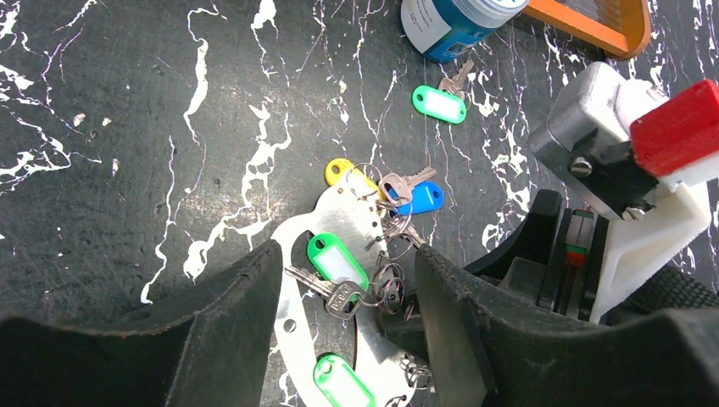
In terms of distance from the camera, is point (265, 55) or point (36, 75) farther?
point (265, 55)

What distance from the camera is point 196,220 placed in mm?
202

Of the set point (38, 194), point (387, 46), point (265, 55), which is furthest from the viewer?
point (387, 46)

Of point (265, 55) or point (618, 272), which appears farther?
point (265, 55)

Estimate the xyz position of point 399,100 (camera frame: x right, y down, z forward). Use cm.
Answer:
(3.5, -8.0, 27.3)

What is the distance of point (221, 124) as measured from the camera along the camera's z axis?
0.215 metres

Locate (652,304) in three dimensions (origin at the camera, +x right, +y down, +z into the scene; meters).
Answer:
(0.115, 0.038, 0.139)

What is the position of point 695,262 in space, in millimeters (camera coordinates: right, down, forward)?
(403, 65, 425)

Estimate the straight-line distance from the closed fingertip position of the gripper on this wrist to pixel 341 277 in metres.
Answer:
0.085

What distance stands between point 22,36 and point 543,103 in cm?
38.4

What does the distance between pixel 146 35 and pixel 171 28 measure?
0.048 feet

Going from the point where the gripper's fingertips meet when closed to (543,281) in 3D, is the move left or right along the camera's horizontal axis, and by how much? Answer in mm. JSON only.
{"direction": "right", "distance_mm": 73}

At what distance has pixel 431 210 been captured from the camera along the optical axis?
10.61 inches

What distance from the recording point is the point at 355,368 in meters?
0.228

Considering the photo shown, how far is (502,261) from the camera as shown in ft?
0.600

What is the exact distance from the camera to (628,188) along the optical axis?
0.341 feet

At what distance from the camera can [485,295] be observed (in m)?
0.088

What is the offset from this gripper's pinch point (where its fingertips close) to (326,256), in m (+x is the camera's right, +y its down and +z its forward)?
(-0.014, 0.013, 0.076)

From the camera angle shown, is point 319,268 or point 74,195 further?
point 319,268

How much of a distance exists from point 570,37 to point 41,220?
1.536 feet

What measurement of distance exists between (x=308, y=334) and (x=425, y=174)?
13.9 centimetres

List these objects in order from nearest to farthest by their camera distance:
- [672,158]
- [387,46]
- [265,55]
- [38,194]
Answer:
[672,158] < [38,194] < [265,55] < [387,46]

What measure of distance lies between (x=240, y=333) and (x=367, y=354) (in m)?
0.156

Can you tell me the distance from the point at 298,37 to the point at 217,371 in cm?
22.3

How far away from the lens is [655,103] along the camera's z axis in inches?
4.28

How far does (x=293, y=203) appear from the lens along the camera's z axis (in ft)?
0.747

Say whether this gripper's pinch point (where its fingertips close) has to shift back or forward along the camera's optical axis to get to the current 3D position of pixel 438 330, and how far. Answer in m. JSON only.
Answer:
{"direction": "back", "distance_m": 0.041}
